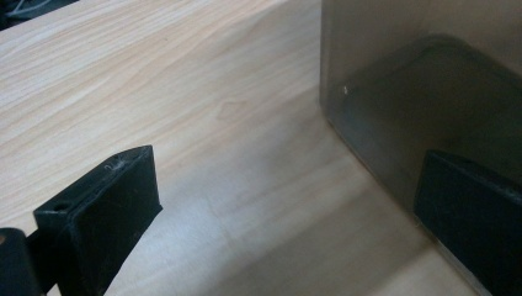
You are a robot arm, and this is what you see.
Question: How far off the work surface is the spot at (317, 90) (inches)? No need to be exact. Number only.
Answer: 0

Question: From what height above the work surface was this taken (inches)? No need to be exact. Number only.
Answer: 6

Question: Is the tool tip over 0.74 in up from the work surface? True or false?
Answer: True.

